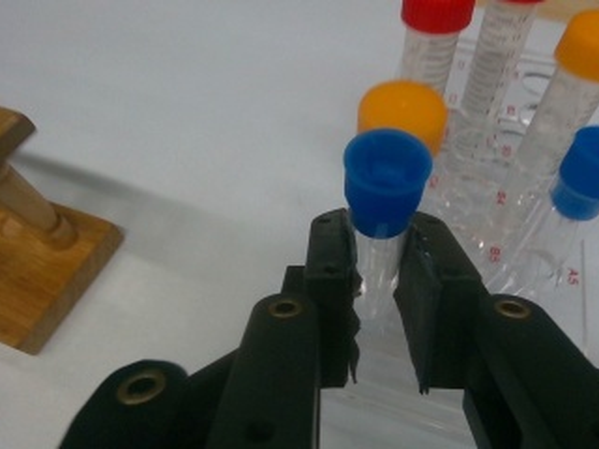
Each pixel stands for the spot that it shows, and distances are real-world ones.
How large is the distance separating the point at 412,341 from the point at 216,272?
0.463ft

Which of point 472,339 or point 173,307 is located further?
point 173,307

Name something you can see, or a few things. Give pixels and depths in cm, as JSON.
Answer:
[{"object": "rack", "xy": [538, 270], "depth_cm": 11.1}]

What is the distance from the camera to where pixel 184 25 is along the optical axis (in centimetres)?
34.2

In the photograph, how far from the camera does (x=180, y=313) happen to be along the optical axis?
199 millimetres

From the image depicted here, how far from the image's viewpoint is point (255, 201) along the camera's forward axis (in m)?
0.233

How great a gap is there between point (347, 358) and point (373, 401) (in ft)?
0.337

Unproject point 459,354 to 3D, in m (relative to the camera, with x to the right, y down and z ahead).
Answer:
(0.031, 0.025, 0.076)

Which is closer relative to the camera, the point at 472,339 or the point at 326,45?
the point at 472,339

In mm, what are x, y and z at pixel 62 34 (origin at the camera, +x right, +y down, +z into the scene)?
(-191, -154, 345)

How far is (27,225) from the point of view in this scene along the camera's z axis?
7.45 inches

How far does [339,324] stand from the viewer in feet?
0.251

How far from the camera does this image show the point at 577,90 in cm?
11.2

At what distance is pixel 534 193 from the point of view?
5.46 inches

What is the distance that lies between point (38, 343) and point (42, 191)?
98mm

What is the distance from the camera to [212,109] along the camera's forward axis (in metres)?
0.280

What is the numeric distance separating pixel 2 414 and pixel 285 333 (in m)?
0.178

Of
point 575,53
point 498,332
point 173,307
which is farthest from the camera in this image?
point 173,307
